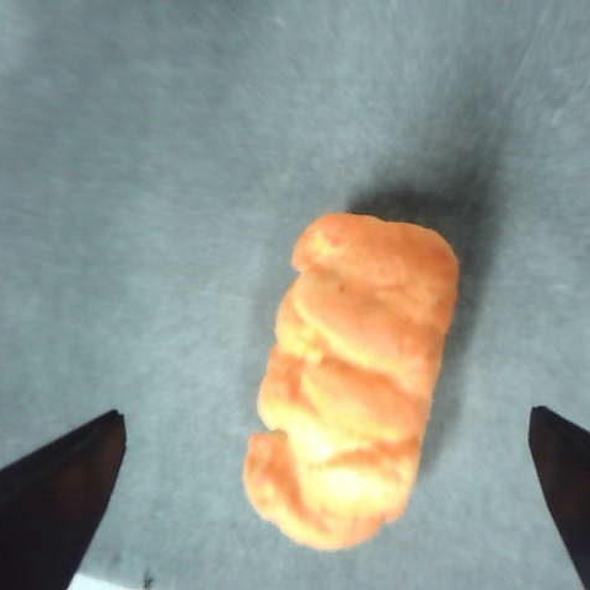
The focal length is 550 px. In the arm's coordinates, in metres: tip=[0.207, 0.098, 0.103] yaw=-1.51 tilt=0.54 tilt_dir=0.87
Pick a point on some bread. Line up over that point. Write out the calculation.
Bread: at (353, 377)
Going straight down, the gripper lands at: (381, 396)
Gap right in the image ≈ -0.009 m
Gap up in the image ≈ 0.005 m
Image right, in the arm's axes = (cos(yaw), sin(yaw)) = (cos(-1.51), sin(-1.51)) = (0.061, -0.998)
Image up, in the arm's axes = (-sin(yaw), cos(yaw)) = (0.998, 0.061)
Move = gap right * image right + gap up * image up = -0.009 * (0.061, -0.998) + 0.005 * (0.998, 0.061) = (0.004, 0.009) m
Goal = tip + move = (0.207, 0.098) + (0.004, 0.009) = (0.211, 0.107) m
Length of the move = sqrt(0.004^2 + 0.009^2) = 0.010 m
Lined up already (within 0.02 m)? 0.010 < 0.02, so yes
